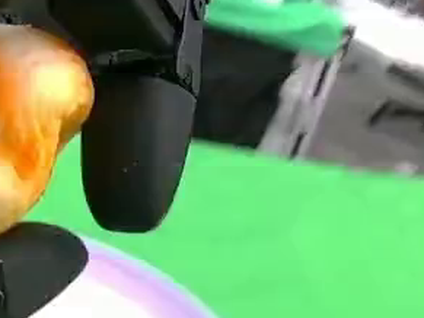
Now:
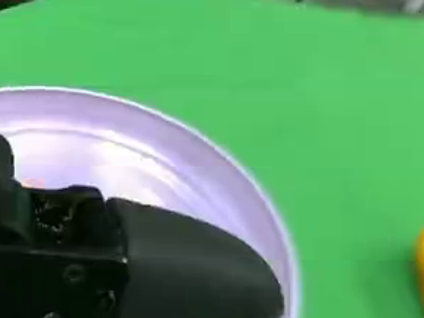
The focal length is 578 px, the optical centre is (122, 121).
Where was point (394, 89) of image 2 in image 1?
[388, 246]
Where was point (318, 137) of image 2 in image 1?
[306, 295]
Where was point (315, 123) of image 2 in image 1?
[303, 279]
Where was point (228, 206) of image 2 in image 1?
out of view
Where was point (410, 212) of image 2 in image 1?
out of view
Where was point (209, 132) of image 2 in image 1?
[181, 284]
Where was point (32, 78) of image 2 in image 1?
out of view
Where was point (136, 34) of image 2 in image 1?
hidden
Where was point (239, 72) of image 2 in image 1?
[218, 222]
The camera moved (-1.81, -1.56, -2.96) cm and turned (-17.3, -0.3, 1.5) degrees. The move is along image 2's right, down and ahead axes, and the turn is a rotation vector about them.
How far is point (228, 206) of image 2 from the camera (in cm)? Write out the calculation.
Same point in image 1: out of view, so can't triangulate
Depth by eye: about 28.8 cm
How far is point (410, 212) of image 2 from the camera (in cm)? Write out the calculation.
Same point in image 1: out of view, so can't triangulate
Depth by eye: about 32.9 cm
